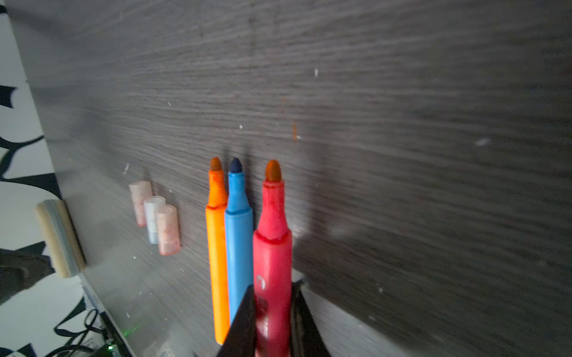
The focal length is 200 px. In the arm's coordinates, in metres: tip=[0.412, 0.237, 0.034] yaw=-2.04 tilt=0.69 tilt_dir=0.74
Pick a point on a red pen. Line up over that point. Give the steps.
Red pen: at (272, 241)
Going straight down, the gripper lands at: (291, 275)
Offset right in the image ~ 0.010 m (measured in the arm's xy plane; from this camera angle, the point appears left of the landing spot)
Offset up in the image ~ 0.035 m
Image right, in the arm's axes = (cos(yaw), sin(yaw)) = (cos(-2.04), sin(-2.04)) = (-0.452, -0.892)
Image up, in the arm's axes = (-sin(yaw), cos(yaw)) = (0.892, -0.452)
Move = offset right * image right + offset up * image up = 0.010 * (-0.452, -0.892) + 0.035 * (0.892, -0.452) = (0.027, -0.025) m
New position = tip + move = (0.412, 0.237) + (0.027, -0.025) = (0.439, 0.212) m
Length of the move = sqrt(0.027**2 + (-0.025)**2) = 0.037 m
Already lined up (within 0.02 m)? 0.037 >= 0.02, so no
